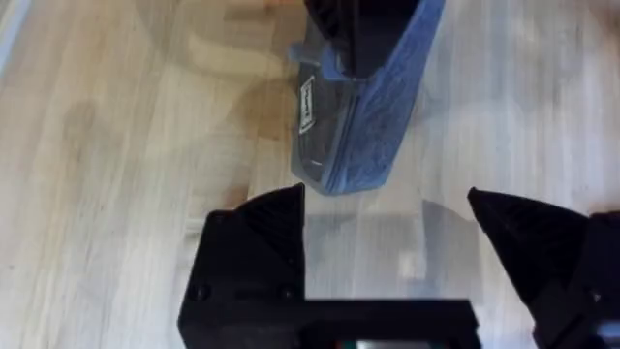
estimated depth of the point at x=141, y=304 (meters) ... 0.275
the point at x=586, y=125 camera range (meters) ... 0.302
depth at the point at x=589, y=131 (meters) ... 0.301
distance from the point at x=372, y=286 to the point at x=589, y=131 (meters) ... 0.229
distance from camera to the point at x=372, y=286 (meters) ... 0.277
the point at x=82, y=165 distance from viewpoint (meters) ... 0.298
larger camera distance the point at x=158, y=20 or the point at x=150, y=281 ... point at x=158, y=20
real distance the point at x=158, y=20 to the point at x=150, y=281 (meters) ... 0.232
